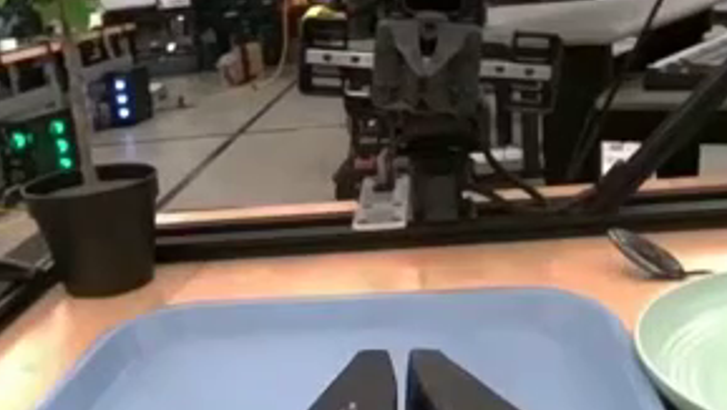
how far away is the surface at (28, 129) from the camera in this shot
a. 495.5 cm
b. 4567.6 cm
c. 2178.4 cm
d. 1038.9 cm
a
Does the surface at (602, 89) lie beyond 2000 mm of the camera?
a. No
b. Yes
a
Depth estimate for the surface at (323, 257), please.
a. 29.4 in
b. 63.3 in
a
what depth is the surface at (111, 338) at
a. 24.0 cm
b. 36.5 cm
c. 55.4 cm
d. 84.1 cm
c
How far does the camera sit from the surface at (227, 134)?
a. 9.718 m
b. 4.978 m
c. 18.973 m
b
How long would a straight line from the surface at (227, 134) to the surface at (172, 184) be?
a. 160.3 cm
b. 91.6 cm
b
